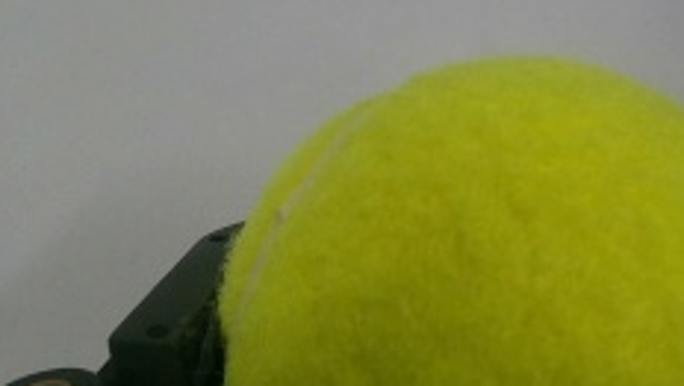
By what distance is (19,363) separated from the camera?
0.412 feet

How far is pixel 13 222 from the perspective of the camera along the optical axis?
13.7 centimetres

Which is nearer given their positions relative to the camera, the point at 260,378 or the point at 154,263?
the point at 260,378

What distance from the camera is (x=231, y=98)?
154 mm

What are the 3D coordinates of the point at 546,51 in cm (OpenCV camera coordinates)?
(5.5, -3.8, 16.9)

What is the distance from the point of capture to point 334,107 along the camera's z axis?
15.6 centimetres

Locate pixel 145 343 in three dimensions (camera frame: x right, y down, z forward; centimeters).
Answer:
(-2.1, 1.7, 7.2)

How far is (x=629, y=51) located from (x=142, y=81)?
0.13 meters

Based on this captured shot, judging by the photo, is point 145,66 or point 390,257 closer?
point 390,257

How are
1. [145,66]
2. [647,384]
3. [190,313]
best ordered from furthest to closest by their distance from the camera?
[145,66] > [190,313] > [647,384]

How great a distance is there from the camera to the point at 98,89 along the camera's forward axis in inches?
5.97

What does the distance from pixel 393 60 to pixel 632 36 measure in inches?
2.75

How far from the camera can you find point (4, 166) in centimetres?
14.2

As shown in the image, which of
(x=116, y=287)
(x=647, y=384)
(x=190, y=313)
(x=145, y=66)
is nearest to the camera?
(x=647, y=384)

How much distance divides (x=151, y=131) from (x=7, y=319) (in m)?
0.05

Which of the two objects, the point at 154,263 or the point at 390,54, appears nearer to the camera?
the point at 154,263

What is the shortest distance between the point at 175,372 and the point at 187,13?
0.11 m

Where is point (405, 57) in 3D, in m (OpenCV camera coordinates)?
(0.016, -0.034, 0.164)

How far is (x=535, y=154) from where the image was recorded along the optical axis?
4.2cm

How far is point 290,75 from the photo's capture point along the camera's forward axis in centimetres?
15.8

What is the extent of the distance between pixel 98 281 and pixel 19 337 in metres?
0.02

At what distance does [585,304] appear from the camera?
3.7 cm
